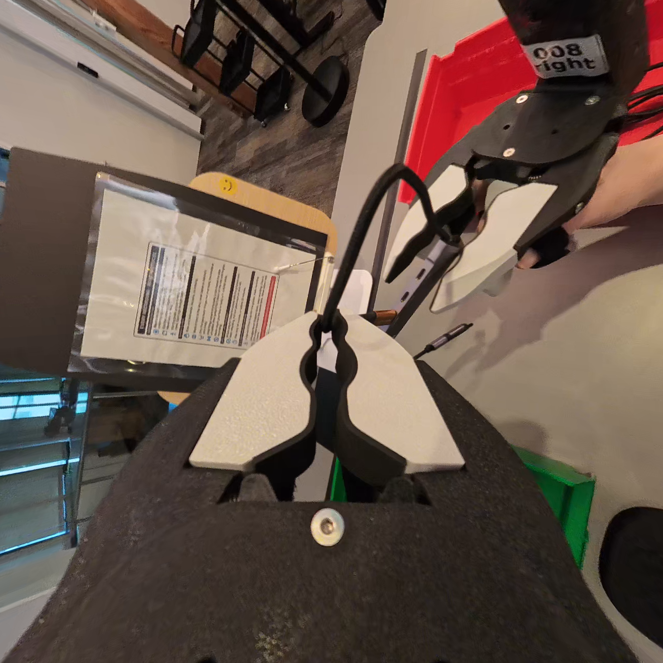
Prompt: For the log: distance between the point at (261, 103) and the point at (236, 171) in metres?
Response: The distance separating the point at (261, 103) and the point at (236, 171) is roughly 0.68 metres.

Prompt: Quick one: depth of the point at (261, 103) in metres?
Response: The estimated depth of the point at (261, 103) from the camera is 2.26 metres.

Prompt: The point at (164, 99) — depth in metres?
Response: From the lens, the point at (164, 99) is about 3.19 metres away.

